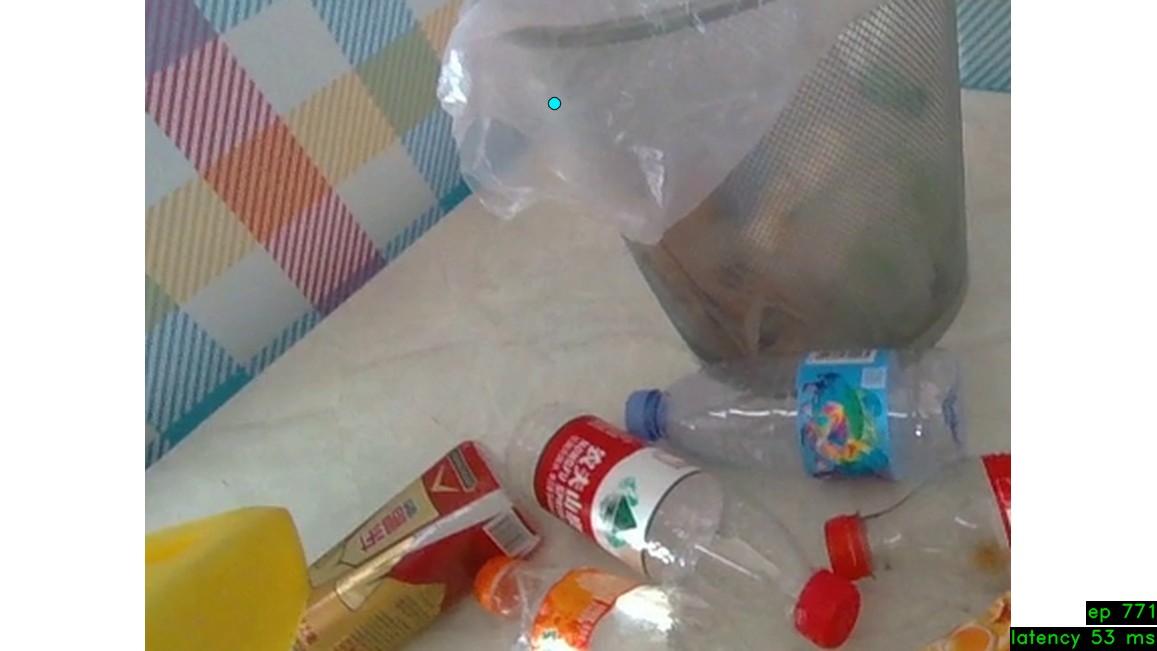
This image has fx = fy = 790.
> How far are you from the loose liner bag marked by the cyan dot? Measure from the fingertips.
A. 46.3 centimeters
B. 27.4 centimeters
B.
